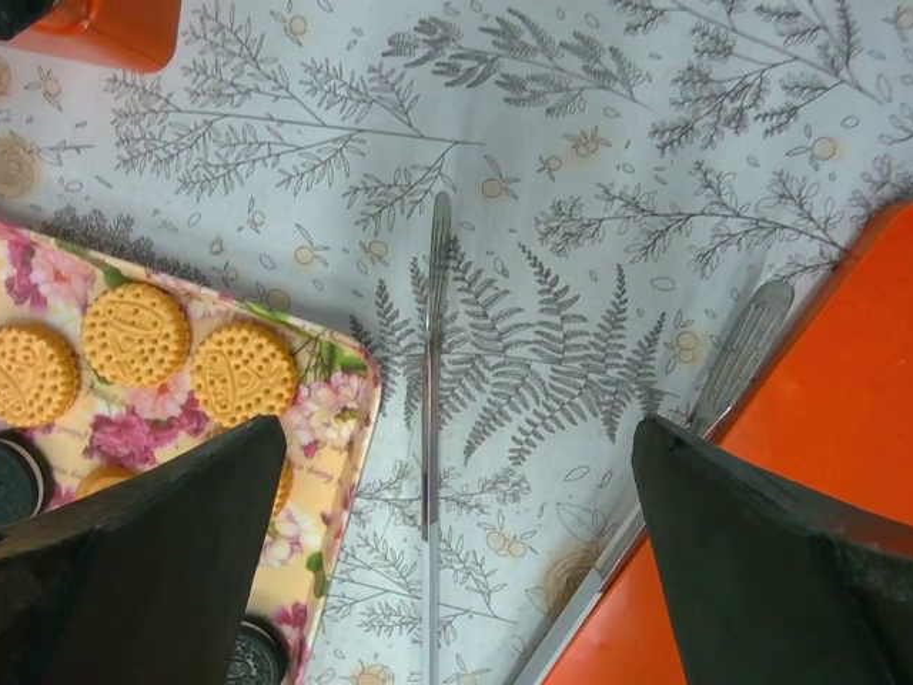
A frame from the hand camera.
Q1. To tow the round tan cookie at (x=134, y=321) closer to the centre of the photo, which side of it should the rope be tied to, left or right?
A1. right

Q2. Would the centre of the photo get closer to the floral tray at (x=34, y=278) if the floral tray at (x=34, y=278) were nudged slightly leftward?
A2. no

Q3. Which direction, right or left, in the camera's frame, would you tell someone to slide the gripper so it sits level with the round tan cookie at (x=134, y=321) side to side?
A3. left

